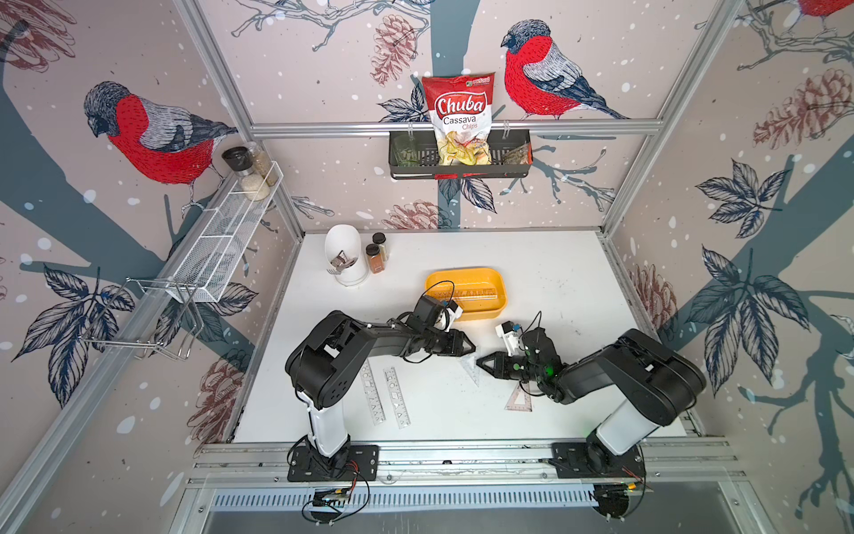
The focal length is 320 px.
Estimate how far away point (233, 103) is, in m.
0.866
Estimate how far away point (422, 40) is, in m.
0.811
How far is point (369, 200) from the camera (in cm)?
118.9
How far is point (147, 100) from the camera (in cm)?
64.8
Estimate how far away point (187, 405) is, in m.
0.734
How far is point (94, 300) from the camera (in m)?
0.552
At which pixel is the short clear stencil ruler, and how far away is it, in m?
(399, 404), 0.837 m
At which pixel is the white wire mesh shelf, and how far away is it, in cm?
(227, 228), 80.7 cm
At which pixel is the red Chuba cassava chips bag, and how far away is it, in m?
(460, 106), 0.817 m
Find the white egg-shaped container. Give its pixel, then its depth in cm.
(343, 243), 101.9 cm
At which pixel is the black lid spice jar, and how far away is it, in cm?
(239, 158), 78.6 cm
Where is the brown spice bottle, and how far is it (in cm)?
(376, 260), 105.8 cm
